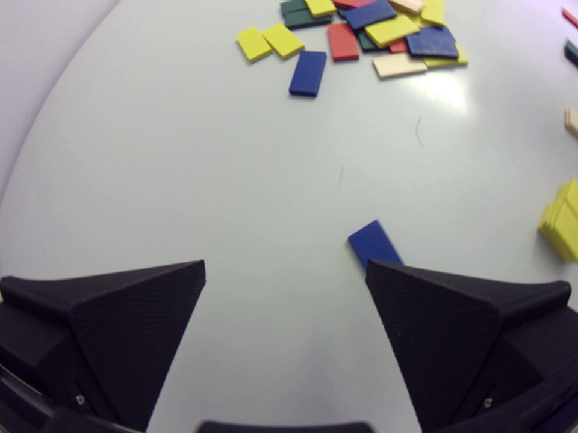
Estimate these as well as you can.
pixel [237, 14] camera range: 22.3cm
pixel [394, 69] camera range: 17.1cm
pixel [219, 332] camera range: 17.4cm
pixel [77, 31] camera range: 30.5cm
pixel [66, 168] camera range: 25.2cm
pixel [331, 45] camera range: 18.5cm
